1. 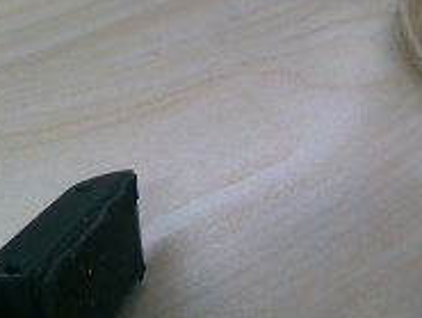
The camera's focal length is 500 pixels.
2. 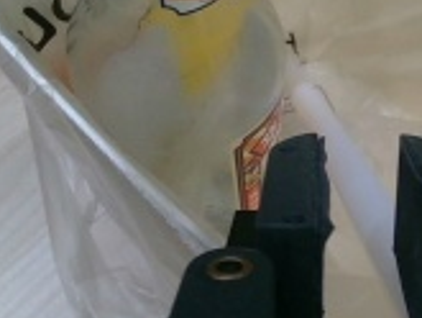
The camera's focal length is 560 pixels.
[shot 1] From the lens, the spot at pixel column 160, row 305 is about 102mm away.
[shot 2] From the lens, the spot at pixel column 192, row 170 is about 161mm away.
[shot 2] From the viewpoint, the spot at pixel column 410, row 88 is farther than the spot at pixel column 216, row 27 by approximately 119mm.
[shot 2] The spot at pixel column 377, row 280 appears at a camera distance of 249mm.
